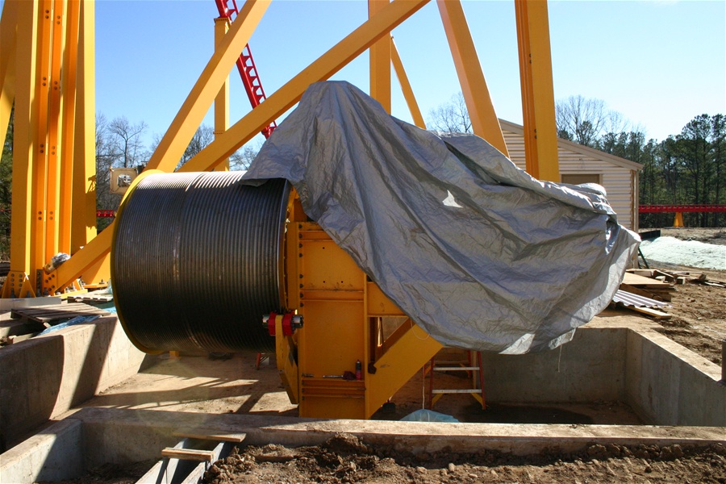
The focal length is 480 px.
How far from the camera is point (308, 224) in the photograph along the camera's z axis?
4738 mm

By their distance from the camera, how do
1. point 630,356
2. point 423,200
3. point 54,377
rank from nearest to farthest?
point 423,200 < point 54,377 < point 630,356

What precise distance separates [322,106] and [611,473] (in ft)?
12.6

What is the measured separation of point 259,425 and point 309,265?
157 centimetres

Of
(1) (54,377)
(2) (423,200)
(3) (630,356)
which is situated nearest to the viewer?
(2) (423,200)

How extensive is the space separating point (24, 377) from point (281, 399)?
300cm

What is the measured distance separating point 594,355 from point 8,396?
24.3 feet

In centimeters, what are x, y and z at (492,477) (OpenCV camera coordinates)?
(87, 158, 324)

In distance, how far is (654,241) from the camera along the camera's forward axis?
24906 millimetres

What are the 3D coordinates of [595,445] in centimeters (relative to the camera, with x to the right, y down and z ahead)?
(168, 147, 351)

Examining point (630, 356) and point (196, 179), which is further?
point (630, 356)

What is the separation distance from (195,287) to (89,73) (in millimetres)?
6847

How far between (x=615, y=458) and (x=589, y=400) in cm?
422

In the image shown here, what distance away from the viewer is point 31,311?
7.15 metres

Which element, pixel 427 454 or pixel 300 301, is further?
pixel 300 301

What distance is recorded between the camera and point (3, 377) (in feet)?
16.1

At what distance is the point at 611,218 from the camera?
467 cm

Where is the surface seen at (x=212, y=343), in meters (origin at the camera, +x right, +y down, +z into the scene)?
(-1.53, 1.03, 4.93)

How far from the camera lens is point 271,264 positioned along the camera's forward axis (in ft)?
14.5

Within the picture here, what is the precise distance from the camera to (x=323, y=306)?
490cm

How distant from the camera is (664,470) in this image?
3.29 metres

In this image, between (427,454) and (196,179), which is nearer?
(427,454)

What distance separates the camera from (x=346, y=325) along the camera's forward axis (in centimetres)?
490
